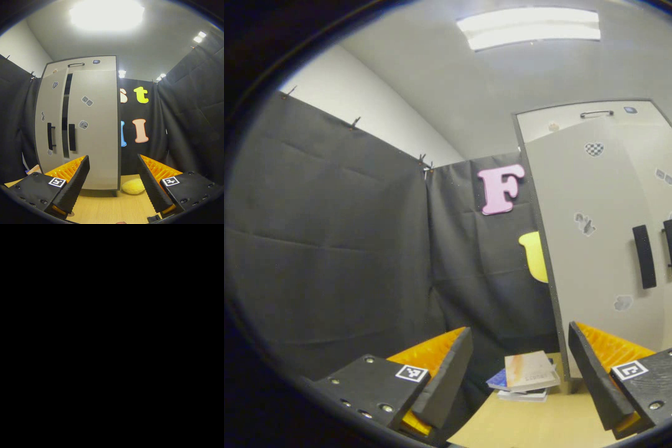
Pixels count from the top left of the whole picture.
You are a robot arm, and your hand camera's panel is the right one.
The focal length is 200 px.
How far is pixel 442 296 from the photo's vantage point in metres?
1.10

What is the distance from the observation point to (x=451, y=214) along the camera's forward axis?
1.26 metres

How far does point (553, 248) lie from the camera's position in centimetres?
39.6

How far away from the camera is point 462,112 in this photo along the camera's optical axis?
2.22 meters

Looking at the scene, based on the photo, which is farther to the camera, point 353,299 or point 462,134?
point 462,134

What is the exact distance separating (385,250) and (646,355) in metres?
1.00

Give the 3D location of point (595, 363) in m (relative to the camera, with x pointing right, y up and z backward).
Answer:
(0.060, -0.078, -0.052)

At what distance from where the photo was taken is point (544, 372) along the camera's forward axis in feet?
1.62

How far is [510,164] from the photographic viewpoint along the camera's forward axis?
1.25 meters

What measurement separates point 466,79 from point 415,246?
1943 mm

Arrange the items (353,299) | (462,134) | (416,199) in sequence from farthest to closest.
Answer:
(462,134) > (416,199) > (353,299)

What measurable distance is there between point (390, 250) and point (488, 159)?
0.94 meters

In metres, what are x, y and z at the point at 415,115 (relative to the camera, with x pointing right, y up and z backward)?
(-0.497, 1.404, -2.011)

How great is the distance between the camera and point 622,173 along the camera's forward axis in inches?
12.09

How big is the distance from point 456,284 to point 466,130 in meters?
2.46

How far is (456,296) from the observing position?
3.503 ft

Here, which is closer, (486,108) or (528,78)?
(528,78)

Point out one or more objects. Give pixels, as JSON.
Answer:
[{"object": "desk", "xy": [539, 422]}]
